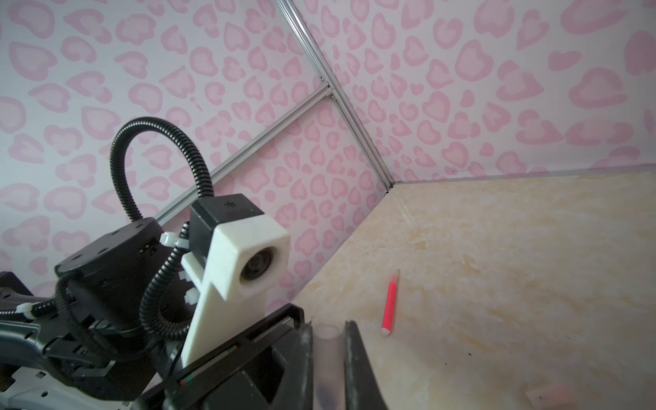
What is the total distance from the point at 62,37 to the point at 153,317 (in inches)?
28.82

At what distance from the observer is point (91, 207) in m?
0.545

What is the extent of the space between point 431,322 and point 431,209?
296 millimetres

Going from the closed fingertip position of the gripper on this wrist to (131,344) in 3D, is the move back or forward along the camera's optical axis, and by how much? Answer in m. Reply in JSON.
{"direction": "forward", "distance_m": 0.069}

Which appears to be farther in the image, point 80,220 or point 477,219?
point 80,220

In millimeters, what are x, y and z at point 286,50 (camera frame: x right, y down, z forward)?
(-123, -457, 720)

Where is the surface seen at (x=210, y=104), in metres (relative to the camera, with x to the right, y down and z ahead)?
(-0.324, -0.266, 0.641)

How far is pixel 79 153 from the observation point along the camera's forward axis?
0.532m

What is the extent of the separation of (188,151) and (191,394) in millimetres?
123

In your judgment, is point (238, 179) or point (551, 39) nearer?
point (551, 39)

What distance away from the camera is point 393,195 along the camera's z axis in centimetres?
77.7

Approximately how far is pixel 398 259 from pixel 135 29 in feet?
2.702

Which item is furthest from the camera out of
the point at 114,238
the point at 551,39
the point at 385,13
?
the point at 385,13

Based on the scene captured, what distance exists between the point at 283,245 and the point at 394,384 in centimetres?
34.3

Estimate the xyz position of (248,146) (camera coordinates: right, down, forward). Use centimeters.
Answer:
(-22.1, -15.7, 65.2)

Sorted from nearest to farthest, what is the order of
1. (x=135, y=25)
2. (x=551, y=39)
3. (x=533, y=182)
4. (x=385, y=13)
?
(x=551, y=39)
(x=533, y=182)
(x=385, y=13)
(x=135, y=25)

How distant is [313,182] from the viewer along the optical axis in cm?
78.3

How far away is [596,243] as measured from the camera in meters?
0.317

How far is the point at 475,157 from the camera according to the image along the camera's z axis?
577mm

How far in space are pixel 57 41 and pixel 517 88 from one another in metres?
0.965

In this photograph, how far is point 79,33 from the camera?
520 mm

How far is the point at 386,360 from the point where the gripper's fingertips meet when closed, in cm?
34.9

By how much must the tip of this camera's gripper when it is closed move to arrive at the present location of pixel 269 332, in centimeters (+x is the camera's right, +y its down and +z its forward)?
(-3.7, 3.0, 6.1)

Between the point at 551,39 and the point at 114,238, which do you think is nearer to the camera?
the point at 114,238

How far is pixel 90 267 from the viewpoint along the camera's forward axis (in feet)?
0.463

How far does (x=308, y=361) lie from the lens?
0.072 meters

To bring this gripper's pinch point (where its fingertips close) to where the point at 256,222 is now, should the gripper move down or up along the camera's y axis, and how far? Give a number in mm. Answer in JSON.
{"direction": "up", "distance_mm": 42}
